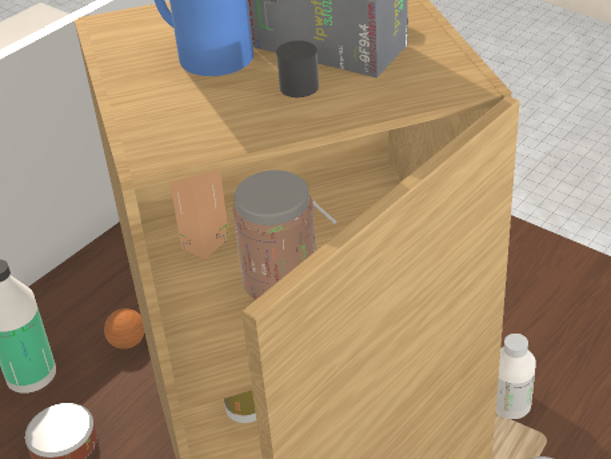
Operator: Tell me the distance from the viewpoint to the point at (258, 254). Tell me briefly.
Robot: 1.064 metres from the camera.
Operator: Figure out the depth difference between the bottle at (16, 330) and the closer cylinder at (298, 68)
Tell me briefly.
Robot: 0.460 metres farther.
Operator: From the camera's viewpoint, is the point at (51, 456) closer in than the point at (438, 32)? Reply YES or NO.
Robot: NO
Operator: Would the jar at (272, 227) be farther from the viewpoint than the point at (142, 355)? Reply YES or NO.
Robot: NO
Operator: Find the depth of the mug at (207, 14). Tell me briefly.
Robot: About 0.910 metres from the camera.
